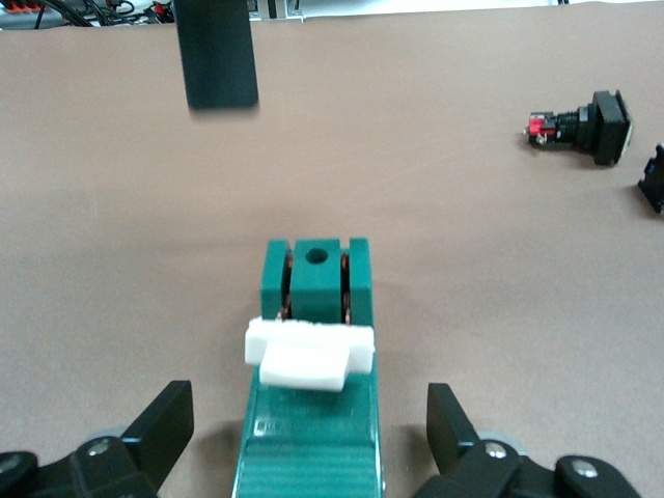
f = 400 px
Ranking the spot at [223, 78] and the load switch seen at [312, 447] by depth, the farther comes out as the spot at [223, 78].
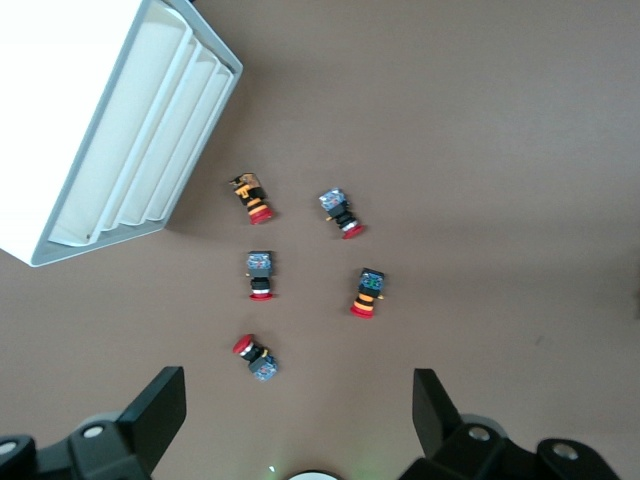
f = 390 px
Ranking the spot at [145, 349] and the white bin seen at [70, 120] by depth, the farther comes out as the spot at [145, 349].
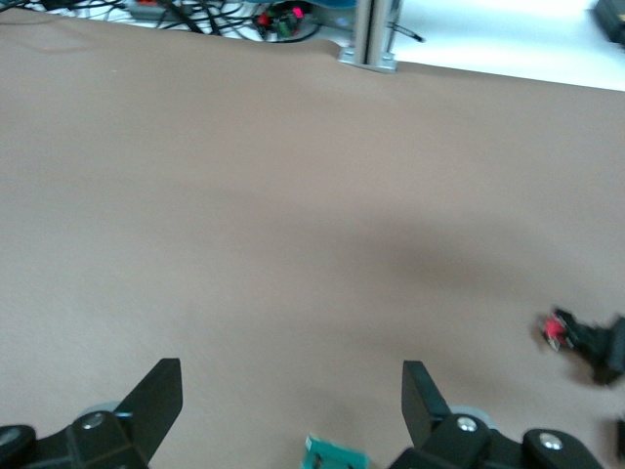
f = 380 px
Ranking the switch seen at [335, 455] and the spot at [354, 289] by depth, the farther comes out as the spot at [354, 289].
